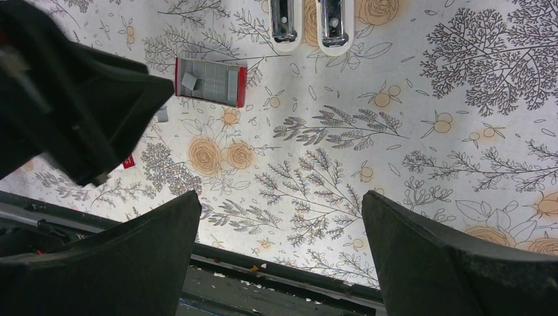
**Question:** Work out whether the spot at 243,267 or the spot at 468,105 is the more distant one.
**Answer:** the spot at 243,267

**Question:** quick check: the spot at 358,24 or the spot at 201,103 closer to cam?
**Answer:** the spot at 358,24

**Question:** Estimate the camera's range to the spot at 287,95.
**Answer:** approximately 24.5 cm

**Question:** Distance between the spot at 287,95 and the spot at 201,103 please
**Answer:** approximately 9.0 cm

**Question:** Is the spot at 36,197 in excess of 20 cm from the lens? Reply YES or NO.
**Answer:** YES

